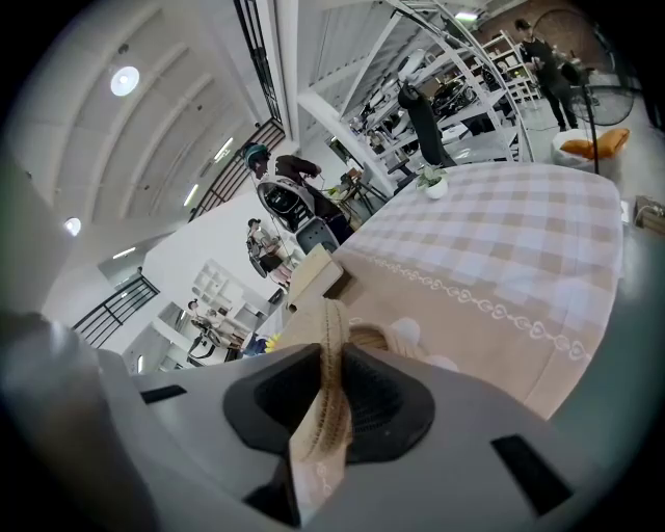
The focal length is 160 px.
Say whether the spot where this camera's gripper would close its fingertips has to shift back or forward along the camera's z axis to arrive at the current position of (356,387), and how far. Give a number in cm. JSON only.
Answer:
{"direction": "back", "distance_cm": 2.2}

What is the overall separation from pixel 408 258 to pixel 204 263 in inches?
171.51

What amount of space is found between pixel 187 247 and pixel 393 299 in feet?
14.879

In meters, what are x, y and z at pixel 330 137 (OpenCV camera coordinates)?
(-0.107, -4.742, 4.757)

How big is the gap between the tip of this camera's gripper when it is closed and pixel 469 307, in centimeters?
19.3

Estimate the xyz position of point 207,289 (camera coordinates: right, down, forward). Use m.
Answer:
(-3.150, 0.520, 3.301)

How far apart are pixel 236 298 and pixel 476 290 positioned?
435.0 cm

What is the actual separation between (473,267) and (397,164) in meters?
1.552

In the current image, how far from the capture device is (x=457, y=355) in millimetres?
142

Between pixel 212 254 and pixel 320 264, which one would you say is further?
pixel 212 254

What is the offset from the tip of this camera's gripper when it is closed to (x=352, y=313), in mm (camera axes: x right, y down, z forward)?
(48, 44, 227)

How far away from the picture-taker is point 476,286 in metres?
0.173

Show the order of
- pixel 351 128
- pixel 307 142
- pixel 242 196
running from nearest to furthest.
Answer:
1. pixel 351 128
2. pixel 242 196
3. pixel 307 142

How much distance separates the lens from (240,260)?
339.1 cm

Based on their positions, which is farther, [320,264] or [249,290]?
[249,290]

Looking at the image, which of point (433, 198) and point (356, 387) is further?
point (433, 198)

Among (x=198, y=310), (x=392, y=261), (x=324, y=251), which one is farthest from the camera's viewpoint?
(x=198, y=310)

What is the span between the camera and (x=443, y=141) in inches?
62.36

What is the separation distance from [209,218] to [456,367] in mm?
4223

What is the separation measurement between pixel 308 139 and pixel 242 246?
4.098 metres

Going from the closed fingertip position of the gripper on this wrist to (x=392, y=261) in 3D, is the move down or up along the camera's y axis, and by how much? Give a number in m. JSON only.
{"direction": "up", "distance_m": 0.070}

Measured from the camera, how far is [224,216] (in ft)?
9.828

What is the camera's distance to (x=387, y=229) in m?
0.466

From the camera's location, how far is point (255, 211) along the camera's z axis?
3104mm

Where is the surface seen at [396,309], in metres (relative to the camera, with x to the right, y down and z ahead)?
(0.108, 0.070, 0.257)

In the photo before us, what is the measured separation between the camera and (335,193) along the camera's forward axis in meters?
1.999

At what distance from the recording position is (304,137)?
12.533 ft
